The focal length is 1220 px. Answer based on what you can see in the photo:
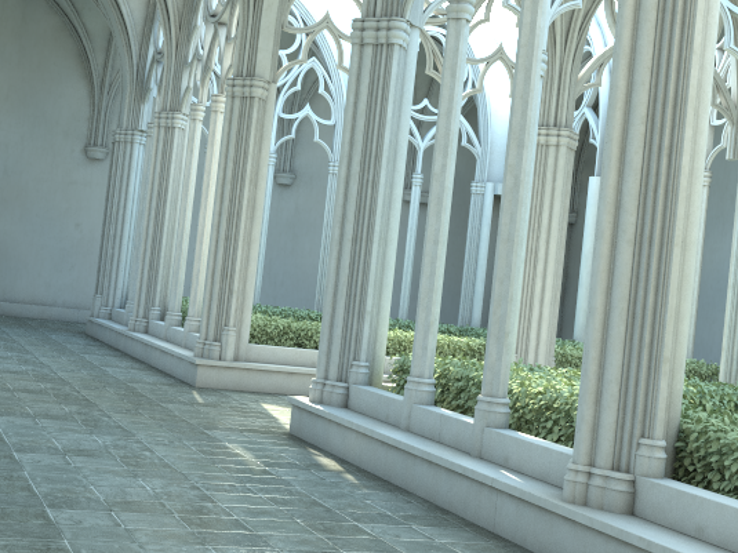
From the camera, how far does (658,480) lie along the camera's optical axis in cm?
714

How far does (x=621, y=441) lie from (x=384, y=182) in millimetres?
4773

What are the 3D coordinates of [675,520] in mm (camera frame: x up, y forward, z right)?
(-1330, 6885, 1665)

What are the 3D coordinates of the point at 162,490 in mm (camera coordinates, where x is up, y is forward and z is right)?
(-1426, 8144, -1383)

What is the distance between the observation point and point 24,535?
6.36m

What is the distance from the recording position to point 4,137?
88.8 feet

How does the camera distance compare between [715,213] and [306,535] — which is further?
[715,213]

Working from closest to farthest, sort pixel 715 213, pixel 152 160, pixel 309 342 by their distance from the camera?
1. pixel 309 342
2. pixel 152 160
3. pixel 715 213

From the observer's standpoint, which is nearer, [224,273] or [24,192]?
[224,273]

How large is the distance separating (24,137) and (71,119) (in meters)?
1.15

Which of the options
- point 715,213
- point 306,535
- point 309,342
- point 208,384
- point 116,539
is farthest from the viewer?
point 715,213

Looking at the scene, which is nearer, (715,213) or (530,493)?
(530,493)

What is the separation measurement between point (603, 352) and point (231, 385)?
29.5ft

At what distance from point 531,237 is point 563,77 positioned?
7.68ft

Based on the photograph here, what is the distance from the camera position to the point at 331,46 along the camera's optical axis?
2535cm

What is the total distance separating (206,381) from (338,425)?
16.8 ft

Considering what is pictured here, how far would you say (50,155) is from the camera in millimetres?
27447

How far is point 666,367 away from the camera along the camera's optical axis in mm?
7258

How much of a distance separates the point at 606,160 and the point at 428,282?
9.96 feet

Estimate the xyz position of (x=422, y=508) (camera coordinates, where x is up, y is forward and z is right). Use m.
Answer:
(-1.62, 8.70, 0.37)

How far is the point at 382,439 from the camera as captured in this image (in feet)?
32.2

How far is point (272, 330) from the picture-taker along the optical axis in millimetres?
16728

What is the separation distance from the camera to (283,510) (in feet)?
26.1
